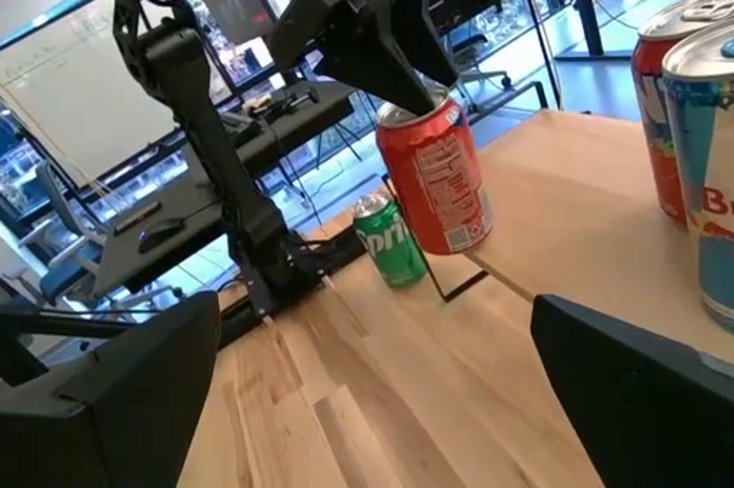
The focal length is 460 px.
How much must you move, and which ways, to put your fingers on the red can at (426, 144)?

right 43 millimetres, then up 1 millimetre, then forward 212 millimetres

